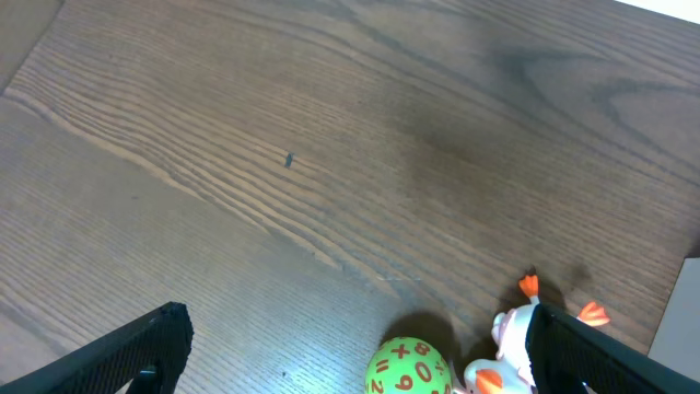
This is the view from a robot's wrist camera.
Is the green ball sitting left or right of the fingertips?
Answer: Right.
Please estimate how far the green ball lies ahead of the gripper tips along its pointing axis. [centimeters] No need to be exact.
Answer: 10 centimeters.
